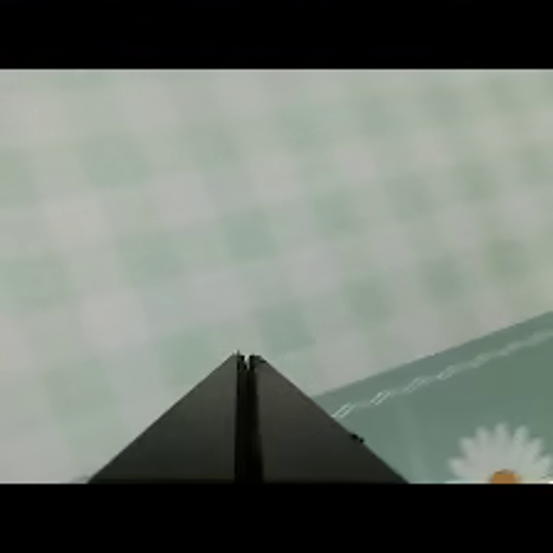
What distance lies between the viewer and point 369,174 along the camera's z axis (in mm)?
516

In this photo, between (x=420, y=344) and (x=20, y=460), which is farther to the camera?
(x=420, y=344)

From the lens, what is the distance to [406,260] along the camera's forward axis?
513mm

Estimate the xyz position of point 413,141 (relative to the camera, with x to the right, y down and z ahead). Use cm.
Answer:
(14.3, -13.3, 54.5)

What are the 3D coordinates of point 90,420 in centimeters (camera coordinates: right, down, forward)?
(-11.1, 8.9, 39.3)

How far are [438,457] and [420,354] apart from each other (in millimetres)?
85

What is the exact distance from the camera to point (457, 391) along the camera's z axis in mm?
505

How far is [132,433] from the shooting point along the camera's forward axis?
0.402 metres

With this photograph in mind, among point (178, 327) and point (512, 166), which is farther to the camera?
point (512, 166)

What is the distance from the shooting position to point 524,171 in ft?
1.921

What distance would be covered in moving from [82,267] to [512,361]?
38.0cm

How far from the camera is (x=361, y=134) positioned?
51.2 cm

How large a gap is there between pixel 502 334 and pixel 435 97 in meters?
0.226

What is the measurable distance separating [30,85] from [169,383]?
23.1 centimetres

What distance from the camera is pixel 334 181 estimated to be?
0.501 m

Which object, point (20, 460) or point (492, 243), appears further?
point (492, 243)

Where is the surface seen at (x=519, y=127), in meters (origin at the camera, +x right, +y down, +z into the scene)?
(0.258, -0.157, 0.585)

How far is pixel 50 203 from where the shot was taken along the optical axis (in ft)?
1.335

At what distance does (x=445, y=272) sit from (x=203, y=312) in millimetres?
228

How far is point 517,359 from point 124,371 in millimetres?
351

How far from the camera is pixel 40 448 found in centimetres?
38.0
